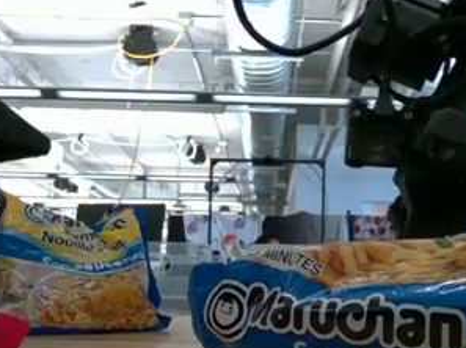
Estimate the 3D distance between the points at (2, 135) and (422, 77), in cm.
32.9
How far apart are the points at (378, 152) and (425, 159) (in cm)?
3.7
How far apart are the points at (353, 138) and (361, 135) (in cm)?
0.6
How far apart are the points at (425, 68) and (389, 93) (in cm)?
5.8
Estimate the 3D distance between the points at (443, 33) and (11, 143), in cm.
33.8
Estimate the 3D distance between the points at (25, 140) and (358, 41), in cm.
27.0
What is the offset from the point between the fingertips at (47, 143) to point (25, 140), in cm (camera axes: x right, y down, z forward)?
-1.2, 0.0, -1.2
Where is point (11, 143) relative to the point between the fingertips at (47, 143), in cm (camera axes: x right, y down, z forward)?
-2.0, 0.3, -1.7
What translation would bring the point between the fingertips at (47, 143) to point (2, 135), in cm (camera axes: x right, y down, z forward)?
-2.6, -0.2, -2.1
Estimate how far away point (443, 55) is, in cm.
38.3
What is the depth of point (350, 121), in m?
0.367
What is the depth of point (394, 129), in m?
0.356
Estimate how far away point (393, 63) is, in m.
0.386
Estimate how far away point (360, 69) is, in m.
0.406
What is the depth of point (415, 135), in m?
0.363
